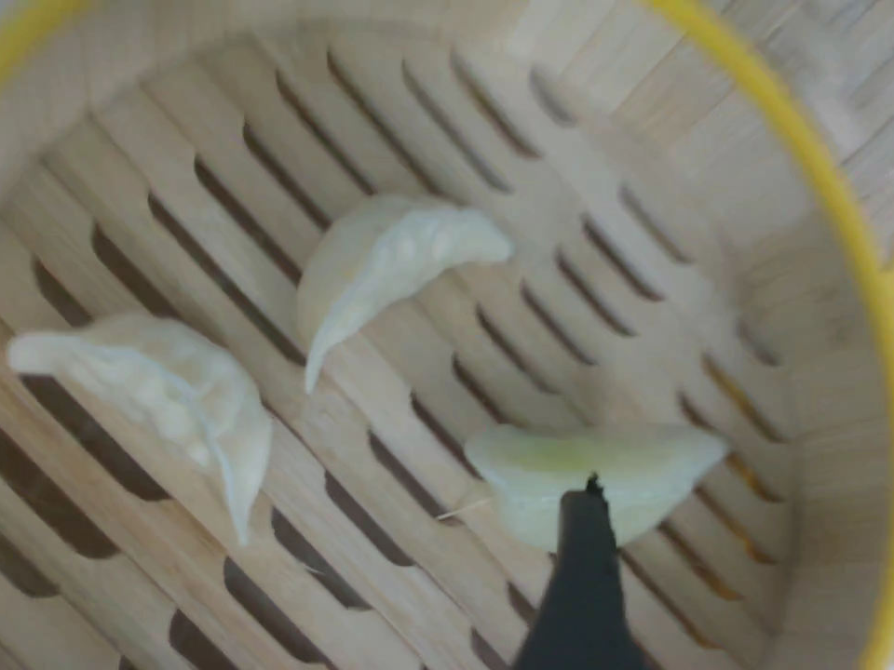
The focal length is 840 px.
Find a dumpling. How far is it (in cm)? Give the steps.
Pixel: (402, 238)
Opposite edges: (298, 324), (467, 209)
Size in the image = √((467 - 298)² + (324 - 209)²) = 204 px
Real size ≈ 4.7 cm
Depth = focal length · real size / size in the image = 840 · 4.7 / 204 = 19.4 cm
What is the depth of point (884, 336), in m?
0.200
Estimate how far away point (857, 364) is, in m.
0.205
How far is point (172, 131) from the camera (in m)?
0.186
